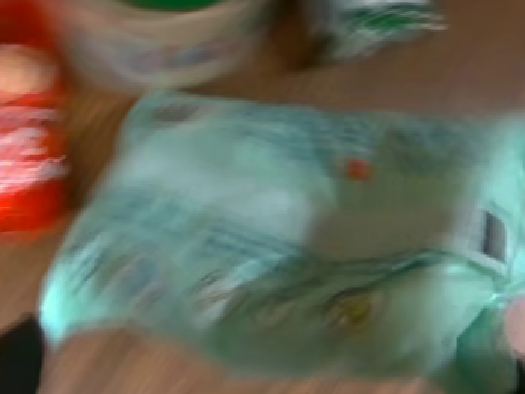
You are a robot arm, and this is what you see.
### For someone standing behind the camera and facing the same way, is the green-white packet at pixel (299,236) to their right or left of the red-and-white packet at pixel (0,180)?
right

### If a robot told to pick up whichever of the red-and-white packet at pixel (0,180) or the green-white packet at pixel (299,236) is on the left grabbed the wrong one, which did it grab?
the green-white packet

